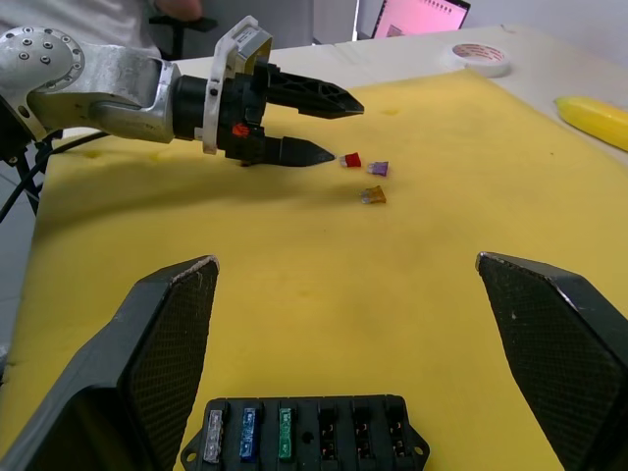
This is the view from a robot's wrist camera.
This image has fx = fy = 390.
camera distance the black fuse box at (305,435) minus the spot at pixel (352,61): -43 centimeters
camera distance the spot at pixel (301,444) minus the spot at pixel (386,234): -13 centimeters
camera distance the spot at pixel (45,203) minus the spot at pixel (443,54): -33 centimeters
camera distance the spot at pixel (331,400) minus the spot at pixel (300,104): -12 centimeters
